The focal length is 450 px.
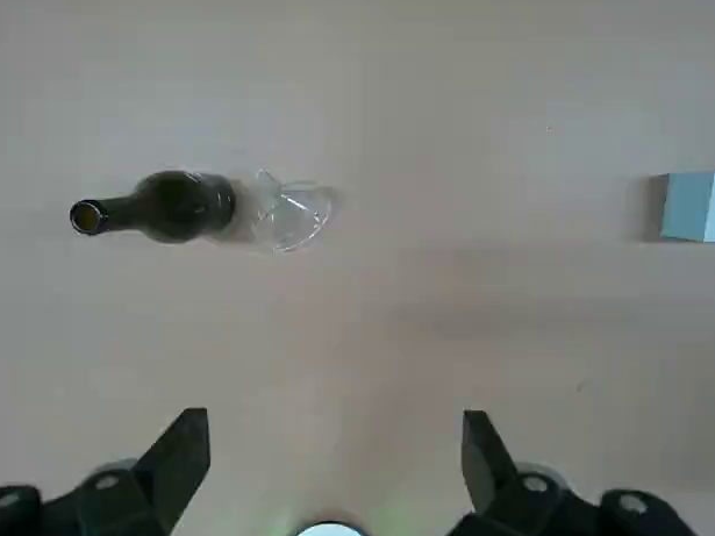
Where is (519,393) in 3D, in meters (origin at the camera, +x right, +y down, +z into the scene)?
(0.252, 0.196, 0.695)

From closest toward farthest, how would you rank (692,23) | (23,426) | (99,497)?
(99,497)
(692,23)
(23,426)

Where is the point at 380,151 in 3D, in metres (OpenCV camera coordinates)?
(0.033, -0.163, 0.634)

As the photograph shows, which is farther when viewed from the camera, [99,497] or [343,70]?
[343,70]

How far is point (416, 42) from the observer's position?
0.608 metres

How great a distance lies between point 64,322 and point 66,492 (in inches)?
11.34

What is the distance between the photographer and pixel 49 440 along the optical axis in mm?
712

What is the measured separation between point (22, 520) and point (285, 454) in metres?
0.671

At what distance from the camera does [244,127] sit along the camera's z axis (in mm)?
628

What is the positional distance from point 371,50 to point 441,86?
106 millimetres

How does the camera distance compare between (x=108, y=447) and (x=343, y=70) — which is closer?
(x=343, y=70)

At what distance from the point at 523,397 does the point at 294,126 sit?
53.2 centimetres

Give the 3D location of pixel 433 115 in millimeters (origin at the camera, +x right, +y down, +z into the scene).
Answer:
(105, -211, 625)

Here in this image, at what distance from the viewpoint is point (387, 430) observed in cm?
70.7

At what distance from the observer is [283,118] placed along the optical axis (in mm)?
626

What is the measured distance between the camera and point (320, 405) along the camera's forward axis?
70.0 centimetres

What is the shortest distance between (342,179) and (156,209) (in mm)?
264

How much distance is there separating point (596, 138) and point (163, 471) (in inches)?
27.03

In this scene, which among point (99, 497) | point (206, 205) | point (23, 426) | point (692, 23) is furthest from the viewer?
point (23, 426)

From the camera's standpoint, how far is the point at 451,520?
0.735 m

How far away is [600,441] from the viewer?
709 millimetres

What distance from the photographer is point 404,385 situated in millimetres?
693

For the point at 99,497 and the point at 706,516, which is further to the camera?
the point at 706,516
